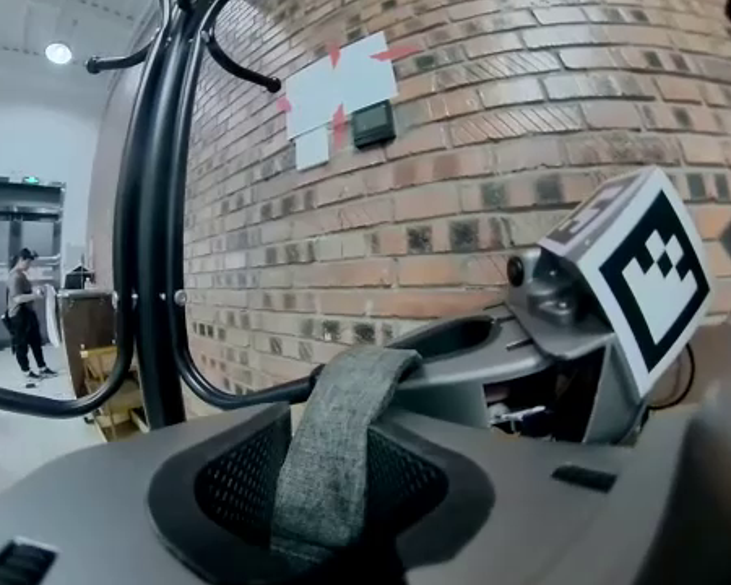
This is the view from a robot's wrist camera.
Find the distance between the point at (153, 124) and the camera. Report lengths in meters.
Approx. 0.120 metres

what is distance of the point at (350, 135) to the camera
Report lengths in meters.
Approx. 0.473 metres

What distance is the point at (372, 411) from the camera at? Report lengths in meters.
Approx. 0.096 metres

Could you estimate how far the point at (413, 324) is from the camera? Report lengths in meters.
Approx. 0.455 metres

